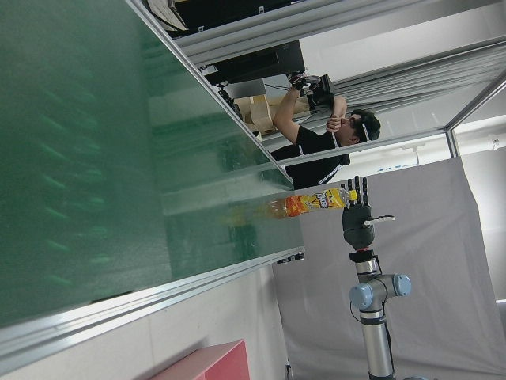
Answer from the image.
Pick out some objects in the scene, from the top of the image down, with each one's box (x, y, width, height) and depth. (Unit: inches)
- gray curtain: [274, 159, 232, 221]; 60.2 in
- red box: [152, 340, 98, 40]; 30.6 in

